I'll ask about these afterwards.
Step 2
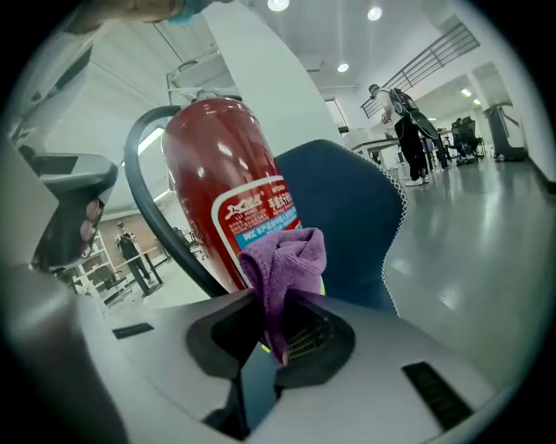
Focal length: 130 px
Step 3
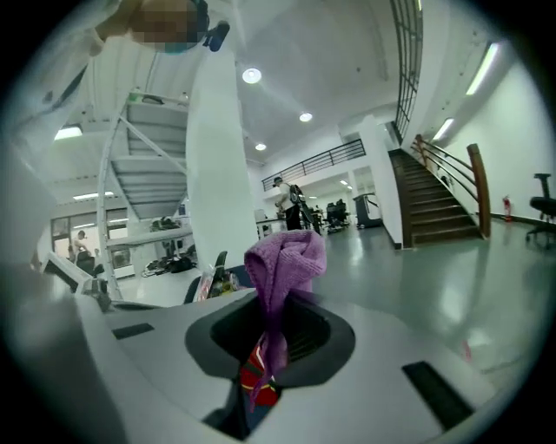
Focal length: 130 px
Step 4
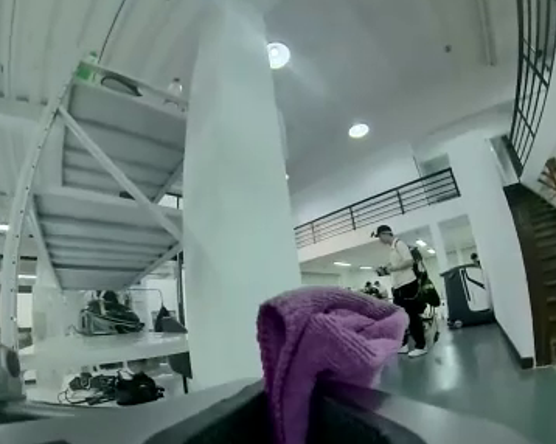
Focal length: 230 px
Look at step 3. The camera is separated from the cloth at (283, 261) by 8.7 centimeters.
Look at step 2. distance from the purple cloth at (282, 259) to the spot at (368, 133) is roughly 208.6 centimeters
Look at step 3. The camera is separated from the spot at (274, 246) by 9.3 centimeters.
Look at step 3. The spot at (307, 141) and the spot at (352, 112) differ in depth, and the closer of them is the spot at (352, 112).
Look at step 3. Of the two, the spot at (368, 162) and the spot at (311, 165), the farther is the spot at (311, 165).
